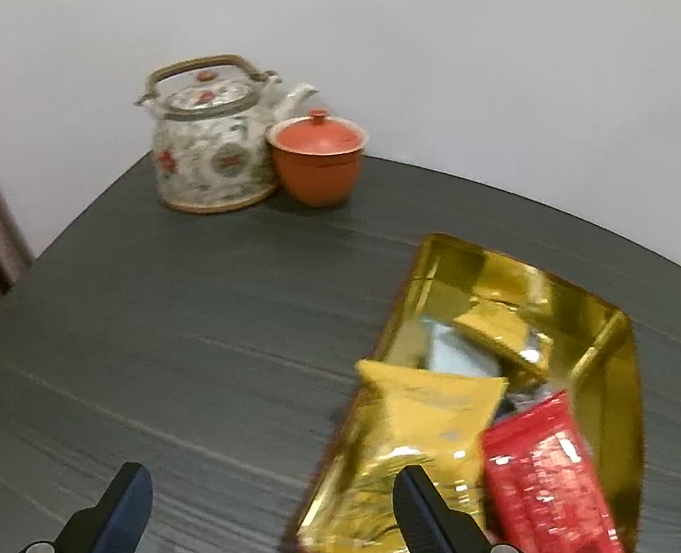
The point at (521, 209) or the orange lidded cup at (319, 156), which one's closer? The orange lidded cup at (319, 156).
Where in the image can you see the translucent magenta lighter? Not in view.
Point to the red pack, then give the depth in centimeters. (551, 489), 16 centimeters
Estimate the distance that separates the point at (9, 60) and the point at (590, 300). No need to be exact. 85 centimeters.
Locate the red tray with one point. No red tray in this image.
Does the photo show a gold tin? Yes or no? Yes.
